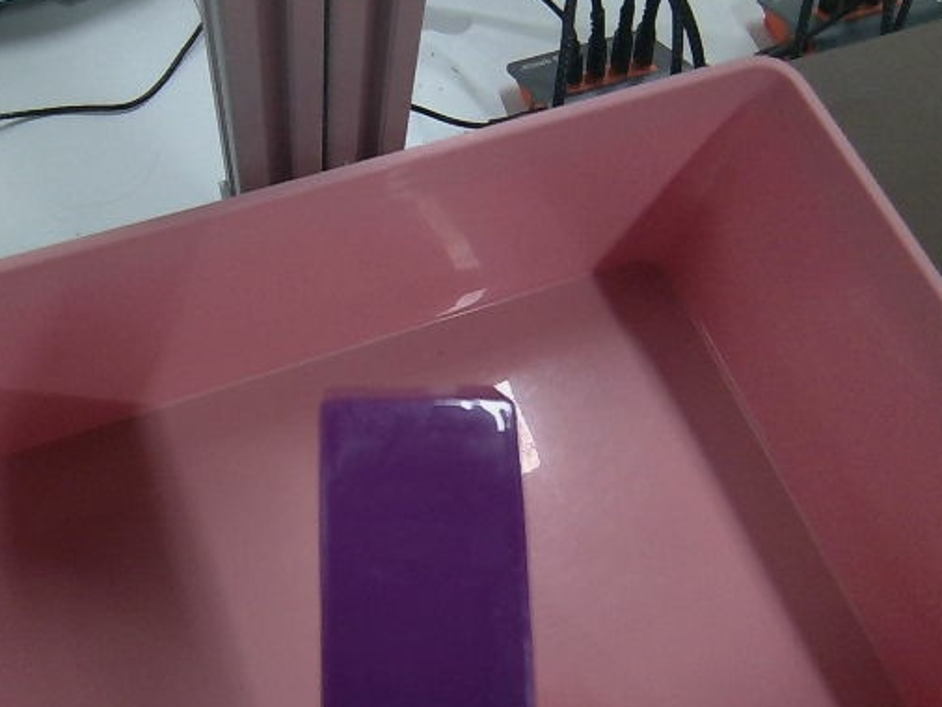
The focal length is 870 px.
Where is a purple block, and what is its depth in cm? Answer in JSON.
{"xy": [427, 644], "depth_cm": 12.7}
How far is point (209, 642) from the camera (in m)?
0.287
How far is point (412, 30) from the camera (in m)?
0.259
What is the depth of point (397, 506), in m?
0.128
